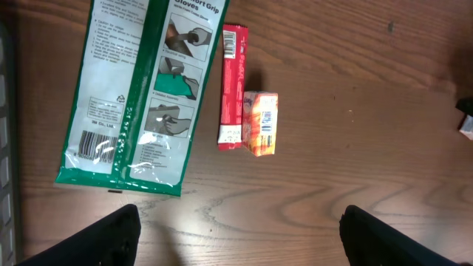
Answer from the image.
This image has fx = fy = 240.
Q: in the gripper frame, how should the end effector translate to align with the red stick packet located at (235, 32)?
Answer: Correction is 0.004 metres left and 0.054 metres up.
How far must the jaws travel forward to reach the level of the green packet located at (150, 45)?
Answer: Approximately 0.204 metres.
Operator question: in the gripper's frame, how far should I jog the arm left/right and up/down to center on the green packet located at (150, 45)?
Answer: The gripper should go 0.095 metres left and 0.044 metres up.
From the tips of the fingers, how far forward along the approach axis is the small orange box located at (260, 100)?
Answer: Around 0.190 metres forward.
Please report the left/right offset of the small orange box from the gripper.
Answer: 0.025 metres right or so.
